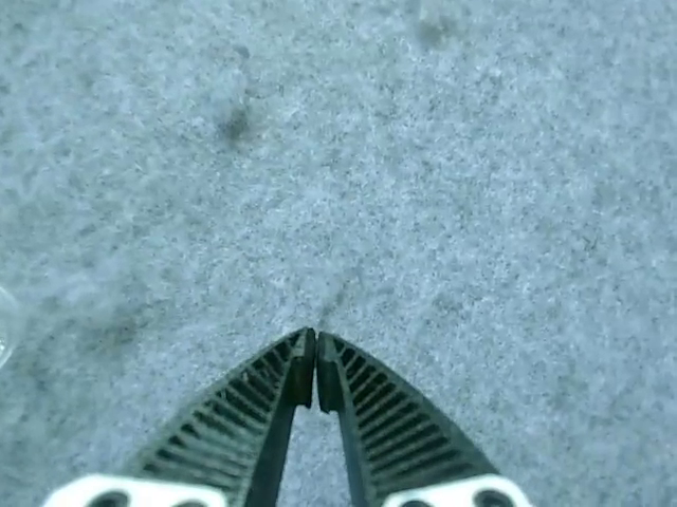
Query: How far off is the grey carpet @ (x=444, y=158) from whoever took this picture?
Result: Around 0.189 m.
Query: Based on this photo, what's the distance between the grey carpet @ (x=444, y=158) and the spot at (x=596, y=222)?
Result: Around 0.063 m.
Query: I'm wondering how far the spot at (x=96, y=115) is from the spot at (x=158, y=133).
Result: Around 0.024 m.
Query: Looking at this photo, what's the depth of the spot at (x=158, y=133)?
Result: Around 0.181 m.
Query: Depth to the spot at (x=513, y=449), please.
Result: Around 0.152 m.
